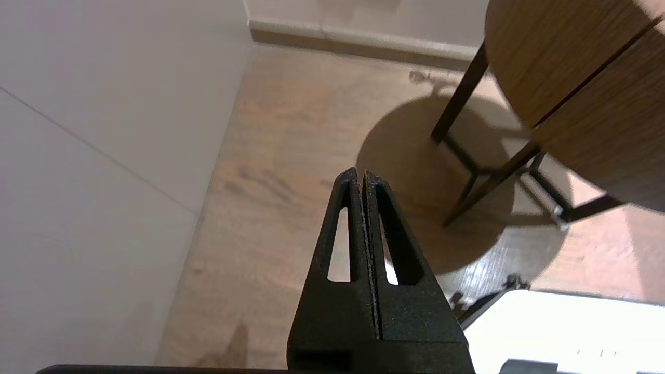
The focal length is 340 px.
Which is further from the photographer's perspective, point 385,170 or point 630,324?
point 385,170

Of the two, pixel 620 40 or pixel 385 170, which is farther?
pixel 385 170

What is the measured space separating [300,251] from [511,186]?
525 millimetres

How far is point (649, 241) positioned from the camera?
2.469ft

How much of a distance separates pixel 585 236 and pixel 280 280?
27.40 inches

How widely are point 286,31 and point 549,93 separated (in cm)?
69.7

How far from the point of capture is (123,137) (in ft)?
1.630

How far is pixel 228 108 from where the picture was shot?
835 millimetres

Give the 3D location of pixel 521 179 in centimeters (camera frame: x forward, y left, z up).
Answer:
(81.2, -45.7, 3.0)

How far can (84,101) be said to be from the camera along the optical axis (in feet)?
1.367

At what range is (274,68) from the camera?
2.911ft

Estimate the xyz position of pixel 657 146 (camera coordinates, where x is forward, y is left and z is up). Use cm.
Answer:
(27.6, -26.9, 3.8)

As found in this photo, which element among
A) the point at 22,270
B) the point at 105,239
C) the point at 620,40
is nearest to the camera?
the point at 620,40

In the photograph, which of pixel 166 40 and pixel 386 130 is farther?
pixel 386 130

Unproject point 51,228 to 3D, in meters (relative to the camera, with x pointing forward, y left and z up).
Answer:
(0.404, 0.338, -0.043)

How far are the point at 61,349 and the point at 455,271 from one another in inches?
27.63

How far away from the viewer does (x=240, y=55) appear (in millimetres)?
836

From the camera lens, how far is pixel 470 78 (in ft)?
2.107

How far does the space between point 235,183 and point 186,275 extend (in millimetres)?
234

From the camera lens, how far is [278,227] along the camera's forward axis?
30.71 inches

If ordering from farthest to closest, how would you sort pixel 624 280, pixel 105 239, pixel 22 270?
pixel 624 280 > pixel 105 239 > pixel 22 270

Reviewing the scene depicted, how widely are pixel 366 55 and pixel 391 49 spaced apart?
70mm

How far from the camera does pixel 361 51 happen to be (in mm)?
881
